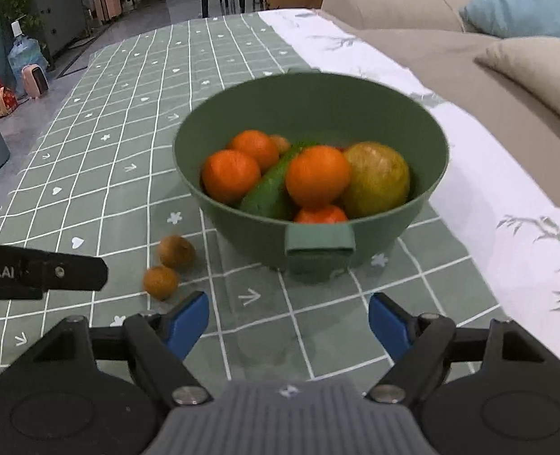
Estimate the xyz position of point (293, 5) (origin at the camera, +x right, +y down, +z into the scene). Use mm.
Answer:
(86, -1634, 2103)

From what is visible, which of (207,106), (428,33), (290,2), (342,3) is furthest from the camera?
(290,2)

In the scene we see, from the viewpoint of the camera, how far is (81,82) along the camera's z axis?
0.57 meters

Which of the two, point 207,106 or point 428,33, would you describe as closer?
point 207,106

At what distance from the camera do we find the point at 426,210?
0.28m

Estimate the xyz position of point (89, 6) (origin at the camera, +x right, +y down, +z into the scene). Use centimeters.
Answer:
(-239.7, -270.1, 302.8)

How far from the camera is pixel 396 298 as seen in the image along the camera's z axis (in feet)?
0.72

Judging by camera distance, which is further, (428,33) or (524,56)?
(428,33)

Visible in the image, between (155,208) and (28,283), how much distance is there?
0.20 metres

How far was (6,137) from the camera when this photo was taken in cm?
138.7

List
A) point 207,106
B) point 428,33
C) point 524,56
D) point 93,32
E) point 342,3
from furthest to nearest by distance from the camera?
point 93,32, point 342,3, point 428,33, point 524,56, point 207,106

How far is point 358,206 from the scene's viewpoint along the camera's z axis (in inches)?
9.13

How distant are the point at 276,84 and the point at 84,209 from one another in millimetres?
228

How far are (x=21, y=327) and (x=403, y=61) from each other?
0.66 metres

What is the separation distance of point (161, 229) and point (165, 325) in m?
0.19

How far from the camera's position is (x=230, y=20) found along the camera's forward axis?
30.69 inches

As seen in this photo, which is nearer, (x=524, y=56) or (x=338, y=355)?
(x=338, y=355)

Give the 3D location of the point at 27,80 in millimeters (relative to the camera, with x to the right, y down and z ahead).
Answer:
(-1677, -944, 1604)

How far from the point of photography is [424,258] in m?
0.24

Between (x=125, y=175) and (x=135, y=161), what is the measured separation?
0.02 m

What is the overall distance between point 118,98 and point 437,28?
83.1cm

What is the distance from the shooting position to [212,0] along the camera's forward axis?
10.277 feet

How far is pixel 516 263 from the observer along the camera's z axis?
229mm
